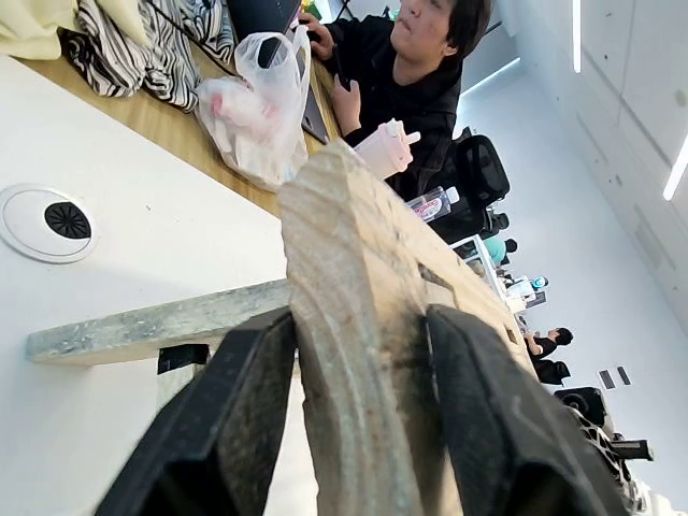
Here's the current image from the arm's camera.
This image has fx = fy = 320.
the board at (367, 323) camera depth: 8.2 centimeters
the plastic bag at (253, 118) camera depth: 40.9 centimeters
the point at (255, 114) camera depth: 40.8 centimeters
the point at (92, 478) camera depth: 18.6 centimeters
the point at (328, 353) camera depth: 8.4 centimeters
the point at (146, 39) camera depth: 31.1 centimeters
